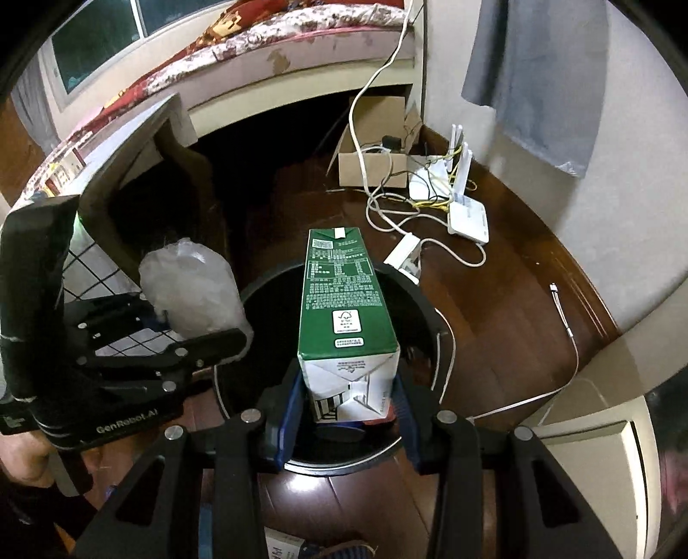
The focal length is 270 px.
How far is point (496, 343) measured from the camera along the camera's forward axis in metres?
0.469

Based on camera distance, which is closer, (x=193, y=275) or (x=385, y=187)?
(x=193, y=275)

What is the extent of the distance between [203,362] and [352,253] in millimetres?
103

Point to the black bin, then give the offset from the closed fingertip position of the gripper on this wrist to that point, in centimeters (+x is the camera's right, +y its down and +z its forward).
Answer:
[424,301], offset (8.0, -3.2, 13.9)

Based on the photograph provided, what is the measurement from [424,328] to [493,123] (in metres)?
0.648

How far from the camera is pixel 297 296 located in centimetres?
34.6

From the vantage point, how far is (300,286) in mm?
334

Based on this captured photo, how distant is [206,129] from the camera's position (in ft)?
1.823

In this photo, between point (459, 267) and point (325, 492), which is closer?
point (325, 492)

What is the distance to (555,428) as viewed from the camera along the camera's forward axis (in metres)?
0.241

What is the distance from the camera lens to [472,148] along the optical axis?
0.654 meters

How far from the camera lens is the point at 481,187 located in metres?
0.675

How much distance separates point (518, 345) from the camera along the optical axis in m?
0.460

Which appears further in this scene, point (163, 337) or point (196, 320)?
point (163, 337)

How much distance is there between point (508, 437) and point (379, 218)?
0.653 meters

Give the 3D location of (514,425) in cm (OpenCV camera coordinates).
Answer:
(31.8, 24.2, 38.0)

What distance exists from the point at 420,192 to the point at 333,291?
0.651 meters

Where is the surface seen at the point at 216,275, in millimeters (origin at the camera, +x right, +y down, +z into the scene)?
(-74, -12, 137)
